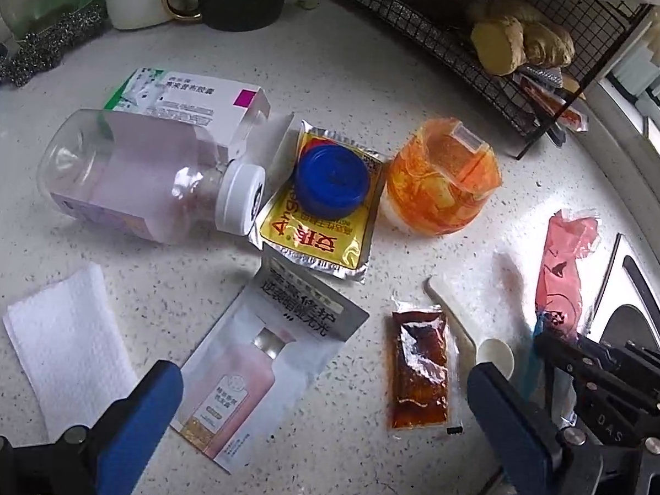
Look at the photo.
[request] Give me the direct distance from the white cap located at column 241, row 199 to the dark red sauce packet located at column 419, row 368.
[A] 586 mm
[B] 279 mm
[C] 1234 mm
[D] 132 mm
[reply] [D]
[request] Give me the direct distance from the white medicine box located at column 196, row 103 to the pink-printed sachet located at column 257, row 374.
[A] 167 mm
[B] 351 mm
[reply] [A]
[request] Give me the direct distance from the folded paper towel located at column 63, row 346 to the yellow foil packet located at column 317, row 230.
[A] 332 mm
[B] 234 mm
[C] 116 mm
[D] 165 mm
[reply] [D]
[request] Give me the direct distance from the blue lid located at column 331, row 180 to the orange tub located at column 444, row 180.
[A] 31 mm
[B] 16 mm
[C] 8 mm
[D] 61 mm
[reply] [D]
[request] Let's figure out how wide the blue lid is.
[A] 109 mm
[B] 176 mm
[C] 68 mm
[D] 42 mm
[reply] [D]
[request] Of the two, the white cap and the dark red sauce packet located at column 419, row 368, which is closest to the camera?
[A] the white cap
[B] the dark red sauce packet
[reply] [A]
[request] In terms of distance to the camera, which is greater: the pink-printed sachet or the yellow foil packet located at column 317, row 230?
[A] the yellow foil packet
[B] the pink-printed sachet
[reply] [A]
